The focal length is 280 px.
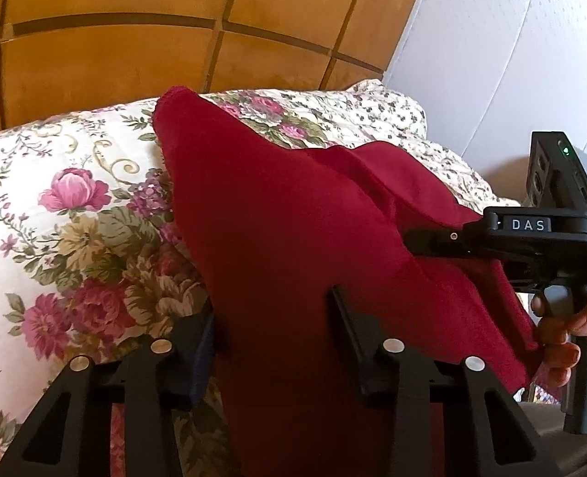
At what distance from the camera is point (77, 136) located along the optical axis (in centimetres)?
22.7

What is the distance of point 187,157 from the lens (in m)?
0.164

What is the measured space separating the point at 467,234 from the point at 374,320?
10.6cm

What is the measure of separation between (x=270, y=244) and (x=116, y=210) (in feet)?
0.470

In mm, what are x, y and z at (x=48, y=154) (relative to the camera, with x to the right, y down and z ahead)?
(-242, -80, 192)

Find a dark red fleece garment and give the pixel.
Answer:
[287,201]

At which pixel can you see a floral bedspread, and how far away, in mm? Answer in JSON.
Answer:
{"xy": [48, 215], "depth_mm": 156}

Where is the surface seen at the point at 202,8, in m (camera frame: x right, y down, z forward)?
(-0.152, -0.393, 0.347)

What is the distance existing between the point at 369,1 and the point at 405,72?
1.195 feet

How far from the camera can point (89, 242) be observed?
0.521ft

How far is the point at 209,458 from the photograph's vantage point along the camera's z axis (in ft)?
0.327

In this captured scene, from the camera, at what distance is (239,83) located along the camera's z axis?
53.1 cm

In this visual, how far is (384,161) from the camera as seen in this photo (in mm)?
240

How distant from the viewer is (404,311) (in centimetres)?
12.5

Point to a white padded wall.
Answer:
(530, 31)

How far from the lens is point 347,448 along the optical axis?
85mm

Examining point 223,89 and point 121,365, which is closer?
point 121,365

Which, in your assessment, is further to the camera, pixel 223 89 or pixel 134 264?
pixel 223 89

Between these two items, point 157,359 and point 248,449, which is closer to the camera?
point 157,359

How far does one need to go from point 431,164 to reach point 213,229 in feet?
2.129
